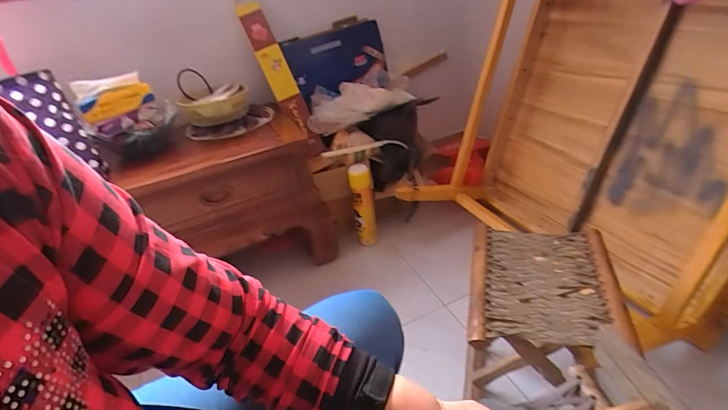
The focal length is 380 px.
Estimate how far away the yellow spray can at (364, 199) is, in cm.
126.0
